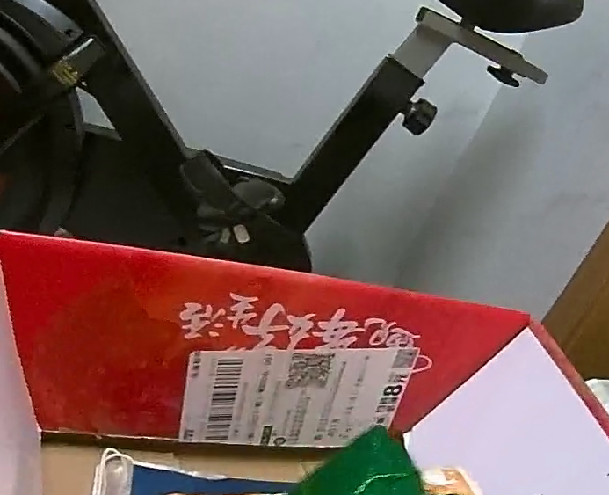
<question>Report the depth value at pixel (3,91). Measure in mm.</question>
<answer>~878 millimetres</answer>
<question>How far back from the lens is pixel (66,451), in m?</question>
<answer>~0.322 metres</answer>
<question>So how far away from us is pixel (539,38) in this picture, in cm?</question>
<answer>~111.7 centimetres</answer>
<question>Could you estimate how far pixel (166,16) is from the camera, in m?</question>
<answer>~1.132 metres</answer>
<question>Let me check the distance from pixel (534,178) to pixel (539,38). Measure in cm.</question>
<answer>~30.3 centimetres</answer>
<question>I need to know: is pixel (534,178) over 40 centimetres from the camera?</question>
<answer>yes</answer>
